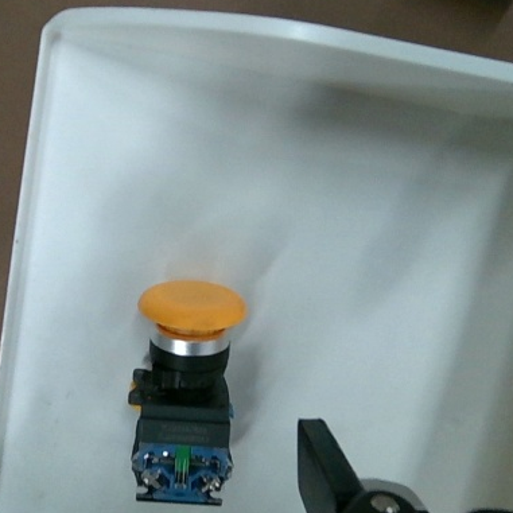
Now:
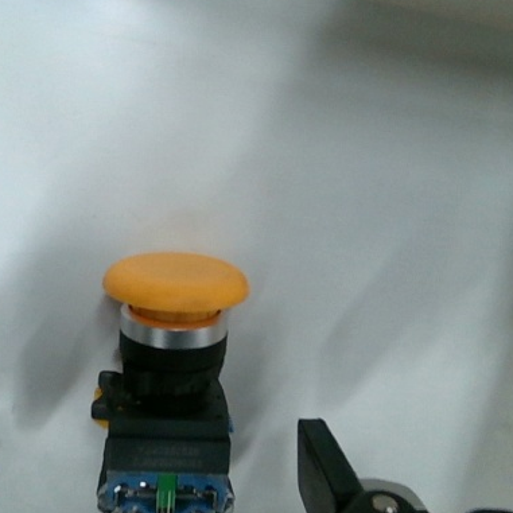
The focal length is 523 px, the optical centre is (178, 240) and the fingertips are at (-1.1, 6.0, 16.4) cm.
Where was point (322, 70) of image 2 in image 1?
[310, 143]
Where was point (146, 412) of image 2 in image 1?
[168, 401]
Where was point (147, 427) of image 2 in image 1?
[168, 411]
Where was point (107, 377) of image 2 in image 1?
[139, 374]
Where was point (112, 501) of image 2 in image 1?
[142, 465]
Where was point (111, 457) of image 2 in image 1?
[142, 432]
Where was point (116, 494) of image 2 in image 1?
[145, 460]
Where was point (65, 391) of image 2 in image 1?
[108, 382]
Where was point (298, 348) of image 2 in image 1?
[287, 353]
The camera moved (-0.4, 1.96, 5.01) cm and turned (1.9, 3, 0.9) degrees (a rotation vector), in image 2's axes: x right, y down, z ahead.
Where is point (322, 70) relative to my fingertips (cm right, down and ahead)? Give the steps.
In image 1: (310, 143)
Lens distortion: small
With the camera's turn undone = (310, 143) rotated by (-1.9, -3, -0.9) degrees = (279, 160)
Shift in y = 160 - 70 = 90 px
Pixels from centre = 160 - 240 = -80 px
Depth = (focal length * move down - pixels from centre * move ahead) / shift = (523 * 1.96 - (-80) * 5.01) / 90 = (1025.08 - (-400.8)) / 90 = 1425.88 / 90 = 15.8 cm
Right of the camera = (x - centre x) * depth / focal length = (322 - 178) * 15.8 / 523 = 4.4 cm
Down from the camera = (y - centre y) * depth / focal length = (70 - 240) * 15.8 / 523 = -5.1 cm
From the fingertips = (right, down, depth) - fingertips = (4.4, -5.1, 15.8) - (-1.1, 6.0, 16.4) = (5.5, -11.1, -0.6) cm
Between the fingers? no
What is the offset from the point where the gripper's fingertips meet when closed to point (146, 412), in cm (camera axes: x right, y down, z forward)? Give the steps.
In image 1: (168, 401)
Lens distortion: small
With the camera's turn undone = (168, 401) rotated by (-1.9, -3, -0.9) degrees = (143, 421)
Shift in y = 421 - 412 = 9 px, too small to triangulate
Depth by eye ~ 14.8 cm
Right of the camera = (x - centre x) * depth / focal length = (146 - 178) * 14.8 / 523 = -0.9 cm
Down from the camera = (y - centre y) * depth / focal length = (412 - 240) * 14.8 / 523 = 4.9 cm
From the fingertips = (right, down, depth) - fingertips = (-0.9, 4.9, 14.8) - (-1.1, 6.0, 16.4) = (0.2, -1.1, -1.6) cm
Between the fingers? maybe
